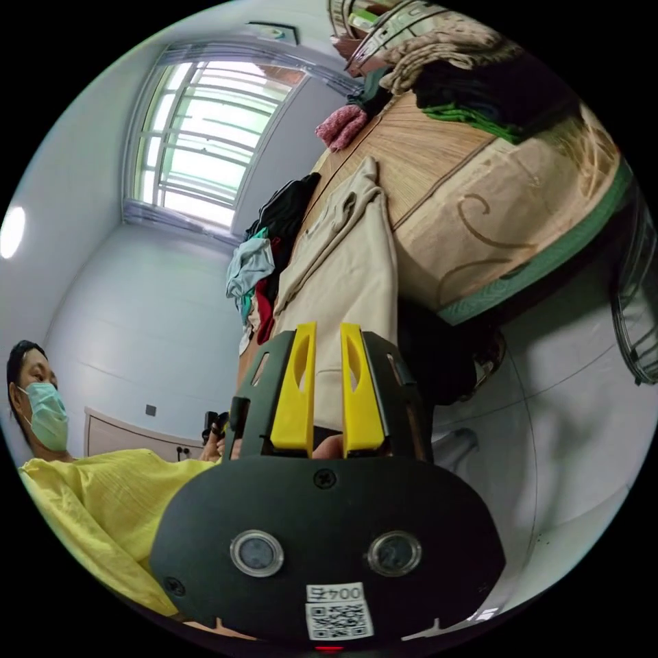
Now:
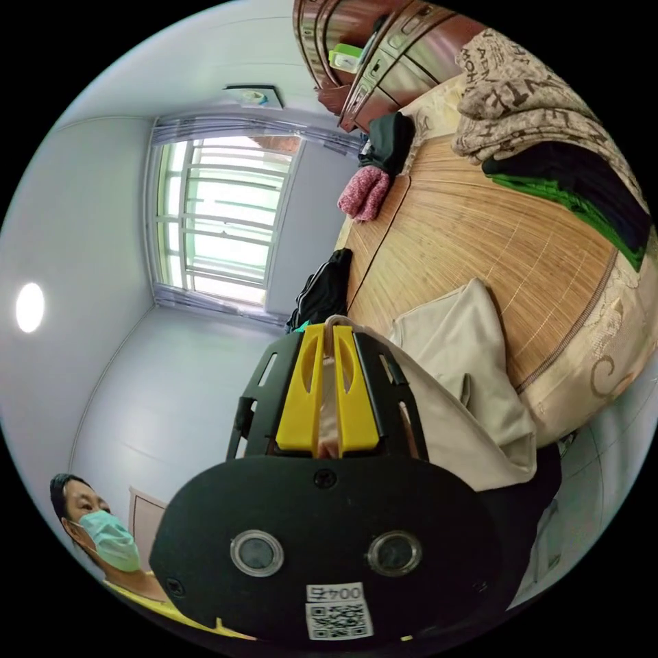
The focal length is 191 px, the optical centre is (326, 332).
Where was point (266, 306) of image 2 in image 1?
[232, 228]
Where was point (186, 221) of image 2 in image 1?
[169, 136]
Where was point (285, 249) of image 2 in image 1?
[261, 171]
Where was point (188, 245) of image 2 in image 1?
[166, 160]
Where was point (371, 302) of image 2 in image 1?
[320, 210]
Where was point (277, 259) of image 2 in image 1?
[251, 181]
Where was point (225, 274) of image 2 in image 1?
[197, 191]
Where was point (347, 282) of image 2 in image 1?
[309, 199]
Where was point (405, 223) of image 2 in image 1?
[364, 149]
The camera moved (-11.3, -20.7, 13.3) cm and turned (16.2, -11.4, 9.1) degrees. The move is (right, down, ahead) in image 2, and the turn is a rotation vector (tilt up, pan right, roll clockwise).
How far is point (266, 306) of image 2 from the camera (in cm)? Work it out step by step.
Match in image 1: (232, 228)
Lens distortion: too large to triangulate
Estimated depth ≈ 304.7 cm
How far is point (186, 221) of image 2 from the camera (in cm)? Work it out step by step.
Match in image 1: (169, 136)
Lens distortion: too large to triangulate
Estimated depth ≈ 206.7 cm
